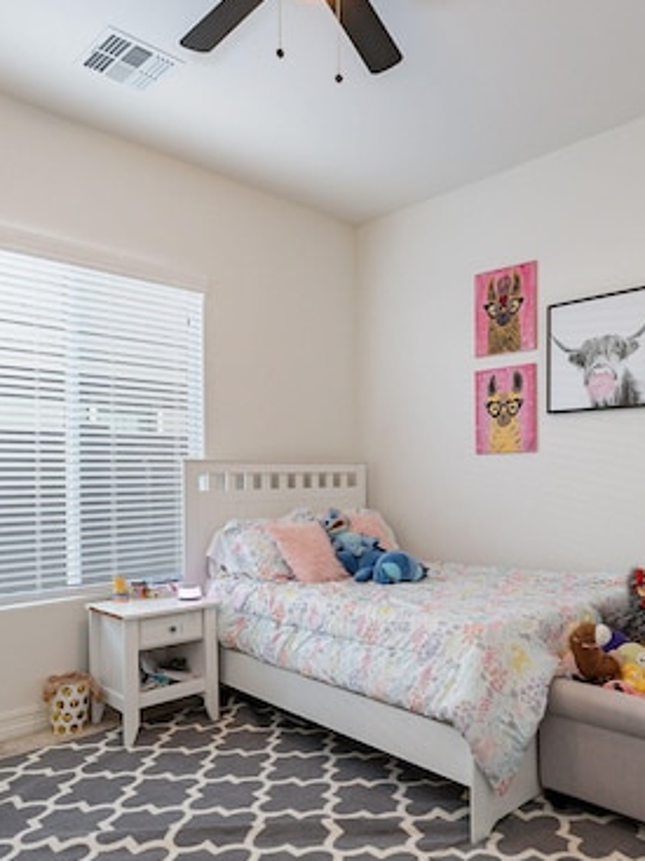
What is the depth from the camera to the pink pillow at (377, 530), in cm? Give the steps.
Edges: (346, 516), (400, 545)
Physical size across the view ≈ 36.3 cm
Apparent size = √((400 - 346)² + (545 - 516)²) = 61 px
Focal length ≈ 660 px
Distance from the camera = focal length · physical size / apparent size = 660 · 36.3 / 61 = 392.8 cm
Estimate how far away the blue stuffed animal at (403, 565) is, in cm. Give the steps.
Edges: (371, 575), (428, 570)
Physical size across the view ≈ 28.7 cm
Apparent size = √((428 - 371)² + (575 - 570)²) = 57 px
Distance from the camera = focal length · physical size / apparent size = 660 · 28.7 / 57 = 332.3 cm
